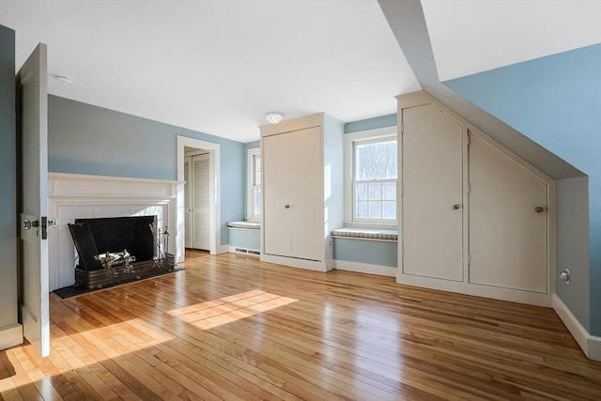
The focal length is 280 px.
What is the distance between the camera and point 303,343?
2.02 metres

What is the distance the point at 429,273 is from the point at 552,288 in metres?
1.10

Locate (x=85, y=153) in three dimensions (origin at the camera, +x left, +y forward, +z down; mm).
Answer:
(2840, 3643, -621)

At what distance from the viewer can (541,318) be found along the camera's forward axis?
2420 millimetres

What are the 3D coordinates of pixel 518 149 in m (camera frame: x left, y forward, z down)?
(-2.02, 2.54, -0.47)

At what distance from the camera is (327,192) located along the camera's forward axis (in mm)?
4164

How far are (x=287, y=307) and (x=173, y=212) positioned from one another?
2865 millimetres

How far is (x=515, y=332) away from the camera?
7.13 ft

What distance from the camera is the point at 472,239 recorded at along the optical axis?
120 inches

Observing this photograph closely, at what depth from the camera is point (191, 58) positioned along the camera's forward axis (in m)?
2.53

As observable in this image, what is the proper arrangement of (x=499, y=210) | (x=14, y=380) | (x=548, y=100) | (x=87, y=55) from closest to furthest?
(x=14, y=380)
(x=548, y=100)
(x=87, y=55)
(x=499, y=210)

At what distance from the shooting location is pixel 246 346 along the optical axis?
6.52ft

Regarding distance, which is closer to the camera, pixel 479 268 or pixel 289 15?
pixel 289 15

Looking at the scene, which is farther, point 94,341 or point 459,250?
point 459,250

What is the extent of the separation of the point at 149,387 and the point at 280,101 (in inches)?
126

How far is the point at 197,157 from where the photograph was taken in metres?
6.02

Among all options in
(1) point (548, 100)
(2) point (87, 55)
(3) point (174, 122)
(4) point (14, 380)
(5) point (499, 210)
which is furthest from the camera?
(3) point (174, 122)

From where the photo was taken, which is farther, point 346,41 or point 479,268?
point 479,268

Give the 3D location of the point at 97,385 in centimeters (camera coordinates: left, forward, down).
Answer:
(115, 156, 105)

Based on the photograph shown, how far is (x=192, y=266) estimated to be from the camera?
4.53 m

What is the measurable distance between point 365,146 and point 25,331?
14.2 feet

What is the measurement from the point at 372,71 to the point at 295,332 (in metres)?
2.55

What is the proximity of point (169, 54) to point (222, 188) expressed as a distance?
3308 millimetres
